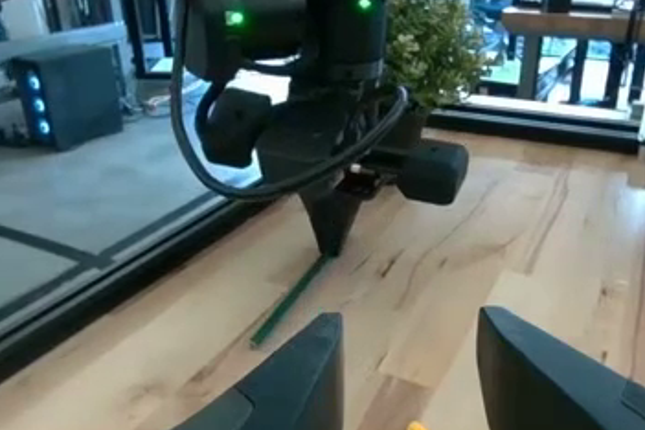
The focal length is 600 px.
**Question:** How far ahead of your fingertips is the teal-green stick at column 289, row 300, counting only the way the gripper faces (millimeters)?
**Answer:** 281 mm.

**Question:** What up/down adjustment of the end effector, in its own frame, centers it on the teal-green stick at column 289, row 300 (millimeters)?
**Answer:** 133 mm down.

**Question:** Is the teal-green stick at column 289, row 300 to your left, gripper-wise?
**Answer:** Yes.

